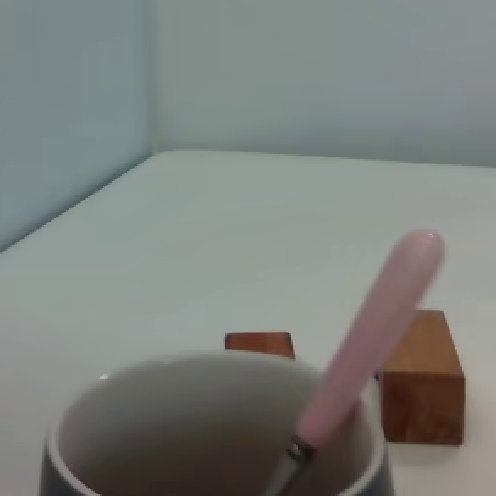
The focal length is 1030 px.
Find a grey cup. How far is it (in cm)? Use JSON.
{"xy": [163, 452], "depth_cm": 26.4}
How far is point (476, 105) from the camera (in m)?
0.749
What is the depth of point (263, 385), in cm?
26.4
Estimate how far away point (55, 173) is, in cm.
68.1
